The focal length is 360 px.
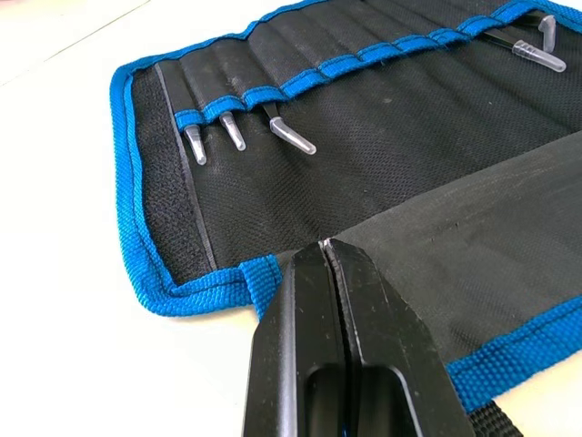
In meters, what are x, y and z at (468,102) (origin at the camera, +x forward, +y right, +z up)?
(0.139, 0.069, 0.045)

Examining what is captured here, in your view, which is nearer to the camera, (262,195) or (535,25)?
(262,195)

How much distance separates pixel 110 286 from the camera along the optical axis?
11.4 centimetres

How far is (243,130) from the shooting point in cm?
14.6

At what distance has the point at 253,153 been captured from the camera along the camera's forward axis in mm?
137

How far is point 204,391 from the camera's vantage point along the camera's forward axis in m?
0.092

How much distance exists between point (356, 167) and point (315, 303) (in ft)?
0.227

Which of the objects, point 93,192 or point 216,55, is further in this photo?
point 216,55

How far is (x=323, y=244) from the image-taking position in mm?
96

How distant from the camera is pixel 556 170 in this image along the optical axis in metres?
0.112

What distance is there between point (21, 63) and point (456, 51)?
0.240m

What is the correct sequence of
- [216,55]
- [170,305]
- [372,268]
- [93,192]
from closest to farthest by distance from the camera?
[372,268] < [170,305] < [93,192] < [216,55]

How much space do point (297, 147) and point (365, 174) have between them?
28mm

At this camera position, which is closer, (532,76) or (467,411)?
(467,411)

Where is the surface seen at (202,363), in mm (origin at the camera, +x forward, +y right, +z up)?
(96, -24, -39)

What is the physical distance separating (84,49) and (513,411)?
0.859 ft

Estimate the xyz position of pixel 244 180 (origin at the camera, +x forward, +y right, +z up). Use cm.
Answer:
(12.7, -1.7, 1.3)

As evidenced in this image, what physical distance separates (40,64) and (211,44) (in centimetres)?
10.2

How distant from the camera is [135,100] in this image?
17.2 cm

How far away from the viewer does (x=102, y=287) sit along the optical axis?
115 millimetres

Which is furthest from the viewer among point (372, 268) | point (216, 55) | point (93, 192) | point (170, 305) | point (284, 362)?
point (216, 55)

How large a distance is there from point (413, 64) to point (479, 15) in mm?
50

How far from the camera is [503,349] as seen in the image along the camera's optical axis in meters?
0.085
